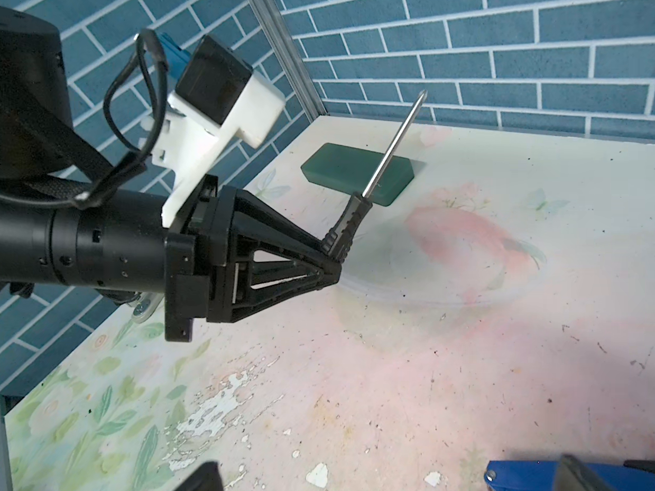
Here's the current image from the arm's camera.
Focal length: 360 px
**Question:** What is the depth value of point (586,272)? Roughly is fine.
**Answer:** It's about 0.30 metres away.

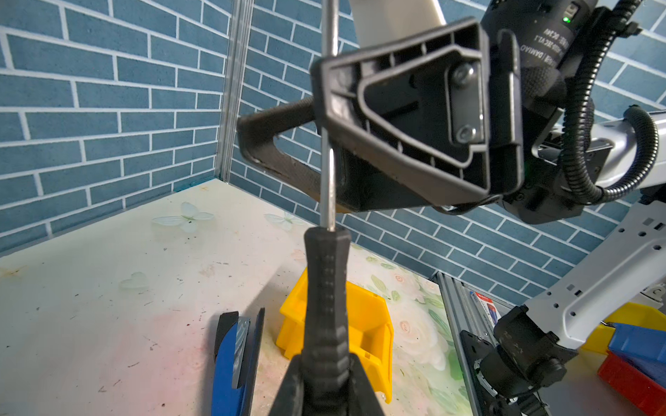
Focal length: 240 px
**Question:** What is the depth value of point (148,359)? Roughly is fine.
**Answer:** It's about 0.27 metres away.

